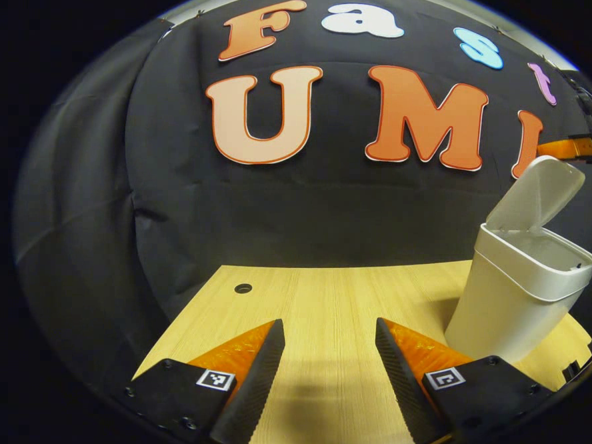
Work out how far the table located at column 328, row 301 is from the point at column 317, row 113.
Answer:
Measured in 3D, the distance from the table located at column 328, row 301 to the point at column 317, row 113 is 550 millimetres.
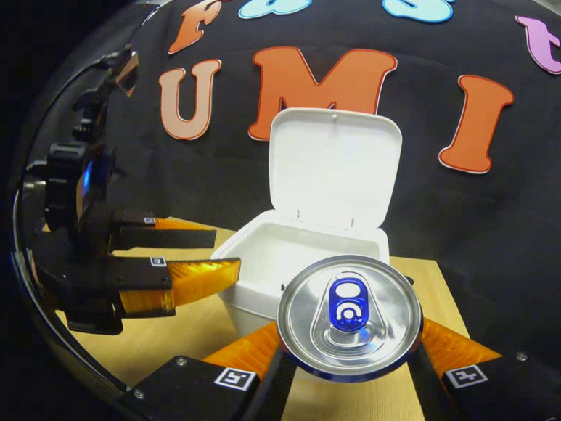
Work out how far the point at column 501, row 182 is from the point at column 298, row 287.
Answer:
Measured in 3D, the distance from the point at column 501, row 182 to the point at column 298, row 287 is 603 millimetres.
